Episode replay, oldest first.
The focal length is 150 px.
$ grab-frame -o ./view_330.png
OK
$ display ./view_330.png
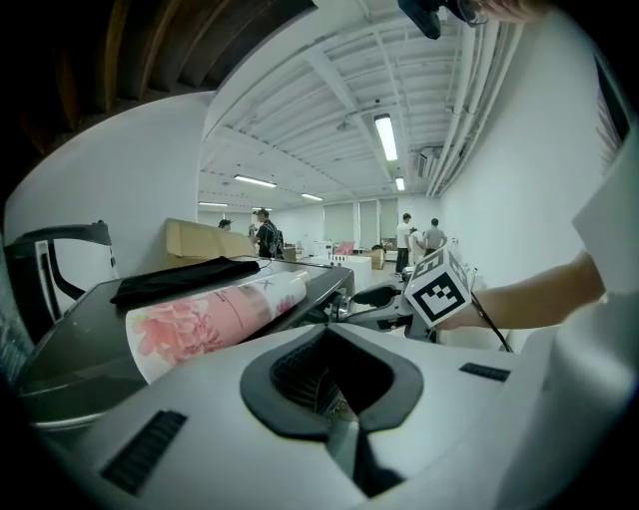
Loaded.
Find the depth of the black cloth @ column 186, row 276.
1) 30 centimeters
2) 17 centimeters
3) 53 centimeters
1
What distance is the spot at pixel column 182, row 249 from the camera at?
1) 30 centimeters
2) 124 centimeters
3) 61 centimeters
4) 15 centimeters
3
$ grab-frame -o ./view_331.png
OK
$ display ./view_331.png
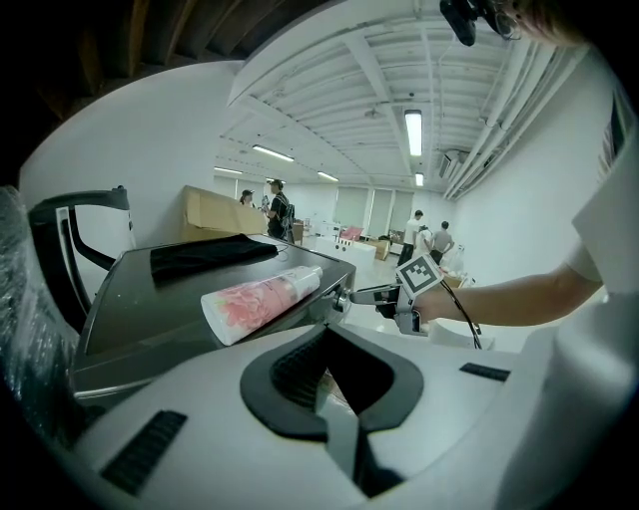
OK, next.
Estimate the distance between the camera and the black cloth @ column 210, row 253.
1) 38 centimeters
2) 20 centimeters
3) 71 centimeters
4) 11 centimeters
1
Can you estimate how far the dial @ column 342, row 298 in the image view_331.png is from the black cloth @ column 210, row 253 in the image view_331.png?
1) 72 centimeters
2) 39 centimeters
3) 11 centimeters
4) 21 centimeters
2
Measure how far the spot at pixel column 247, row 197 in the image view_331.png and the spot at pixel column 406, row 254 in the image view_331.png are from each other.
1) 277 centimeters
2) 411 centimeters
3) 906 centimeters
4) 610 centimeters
2
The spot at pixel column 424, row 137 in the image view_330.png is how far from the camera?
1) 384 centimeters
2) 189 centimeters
2
